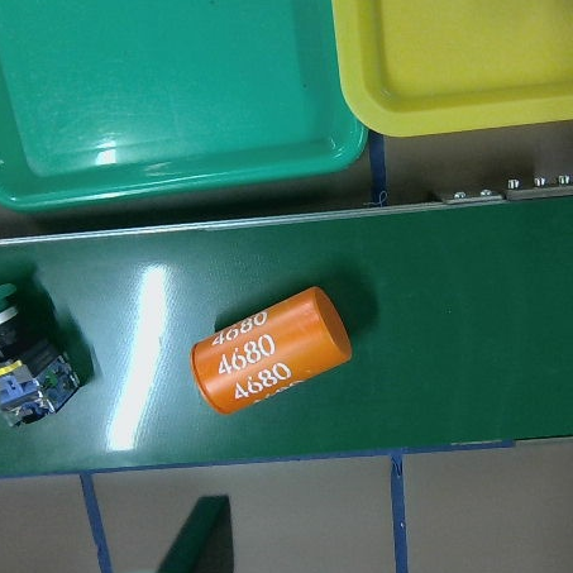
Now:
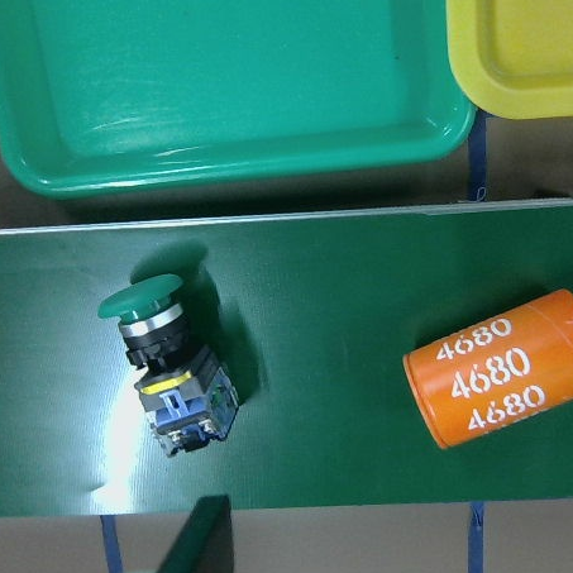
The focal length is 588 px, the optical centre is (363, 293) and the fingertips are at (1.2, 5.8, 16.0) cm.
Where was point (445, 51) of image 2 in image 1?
[338, 81]
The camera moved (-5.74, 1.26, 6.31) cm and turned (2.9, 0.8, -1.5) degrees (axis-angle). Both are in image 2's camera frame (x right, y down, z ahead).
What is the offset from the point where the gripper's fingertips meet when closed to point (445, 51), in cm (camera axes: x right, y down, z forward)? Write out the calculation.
Same point in image 1: (338, 81)
Lens distortion: small
Corrected for the turn = (338, 81) rotated by (-2.9, -0.8, 1.5) degrees = (335, 113)
Shift in x = 335 - 445 = -110 px
Pixels from centre = 335 - 363 = -28 px
Depth = (focal length · move right - pixels from centre · move ahead) / shift = (588 · (-5.74) - (-28) · 6.31) / (-110) = (-3375.12 - (-176.68)) / (-110) = -3198.44 / (-110) = 29.1 cm
Right of the camera = (x - centre x) · depth / focal length = (445 - 363) · 29.1 / 588 = 4.1 cm
Down from the camera = (y - centre y) · depth / focal length = (51 - 293) · 29.1 / 588 = -12.0 cm
Offset = (right, down, depth) - fingertips = (4.1, -12.0, 29.1) - (1.2, 5.8, 16.0) = (2.9, -17.8, 13.1) cm
Would the fingertips close on that exact spot? no
